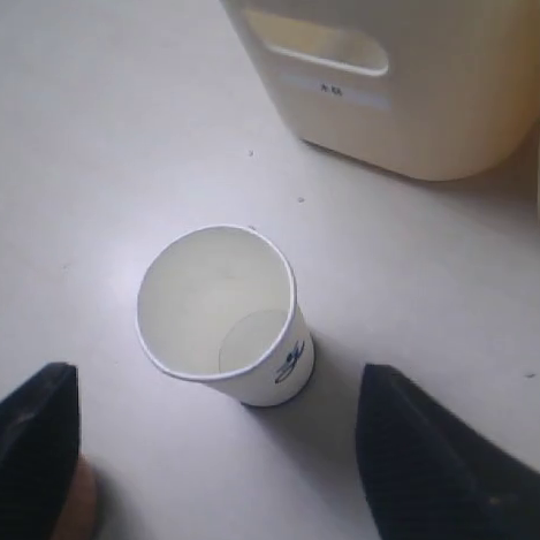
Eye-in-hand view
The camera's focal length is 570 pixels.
The gripper's remaining advance to be level with the paper cup at 221,325 is 182 mm.
